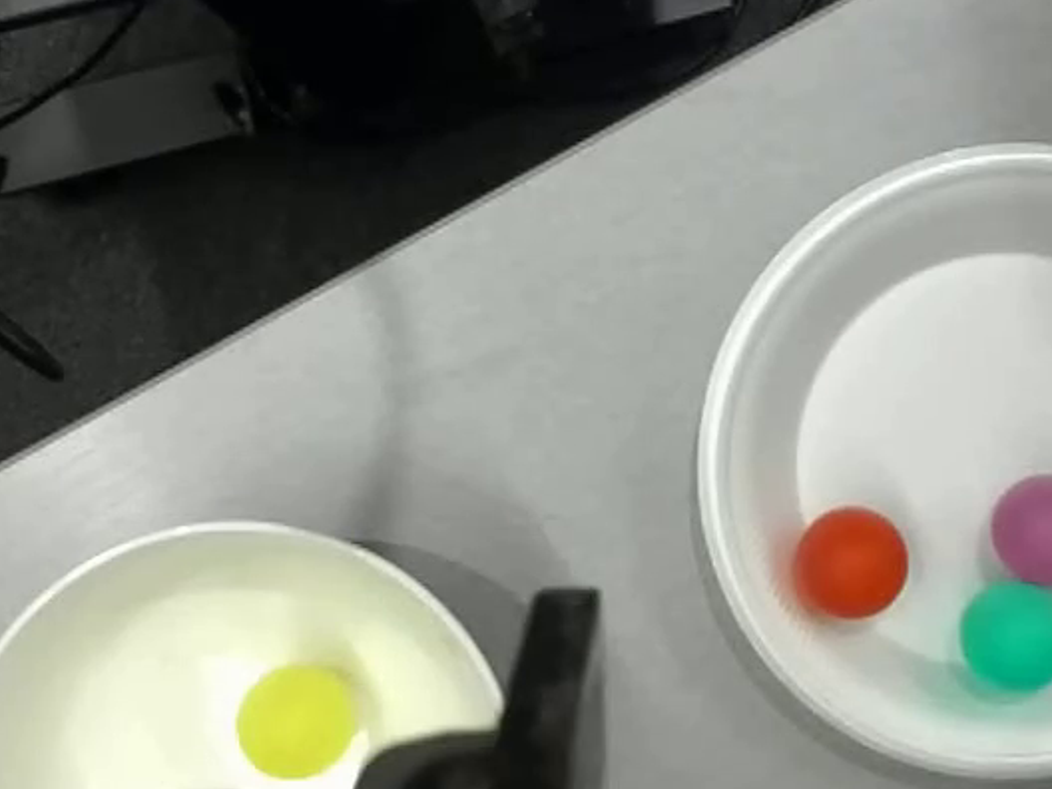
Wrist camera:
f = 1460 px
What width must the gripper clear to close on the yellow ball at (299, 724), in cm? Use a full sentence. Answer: The width of the yellow ball at (299, 724) is 4.0 centimeters.
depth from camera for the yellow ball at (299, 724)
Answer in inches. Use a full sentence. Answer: Along the camera's viewing axis, the yellow ball at (299, 724) is 19.5 inches out.
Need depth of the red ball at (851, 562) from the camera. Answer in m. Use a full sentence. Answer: The camera sees the red ball at (851, 562) at a depth of 0.509 meters.
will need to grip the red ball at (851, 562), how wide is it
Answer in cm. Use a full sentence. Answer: The red ball at (851, 562) measures 4.2 centimeters across.
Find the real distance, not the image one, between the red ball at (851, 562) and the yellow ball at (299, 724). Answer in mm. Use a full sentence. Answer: From the red ball at (851, 562) to the yellow ball at (299, 724) it is 196 millimeters.
